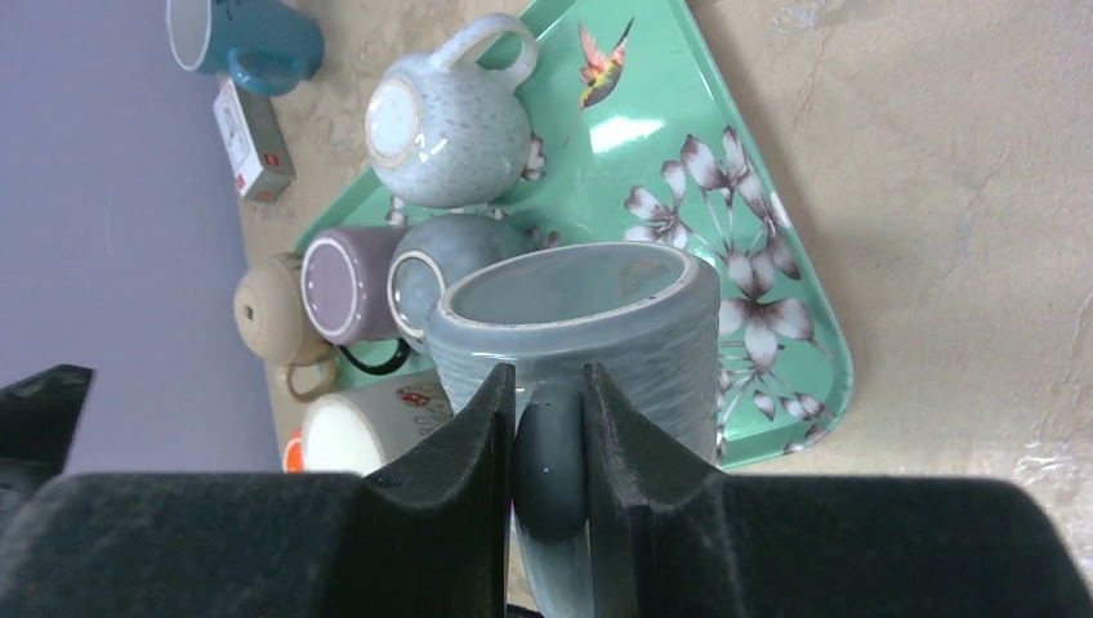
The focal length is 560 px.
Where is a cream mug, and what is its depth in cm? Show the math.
Position in the image: (445, 116)
Edge pixels: (441, 208), (456, 35)
Apparent size = √((456 - 441)² + (208 - 35)²) = 174 px
True size ≈ 10.0 cm
Depth = focal length × true size / apparent size = 560 × 10.0 / 174 = 32.2 cm
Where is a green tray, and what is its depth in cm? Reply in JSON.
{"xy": [609, 187], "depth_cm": 35.0}
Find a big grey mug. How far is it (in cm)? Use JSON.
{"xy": [636, 334], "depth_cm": 15.4}
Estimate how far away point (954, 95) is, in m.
0.25
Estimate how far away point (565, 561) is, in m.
0.11
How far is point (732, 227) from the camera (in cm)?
30.7
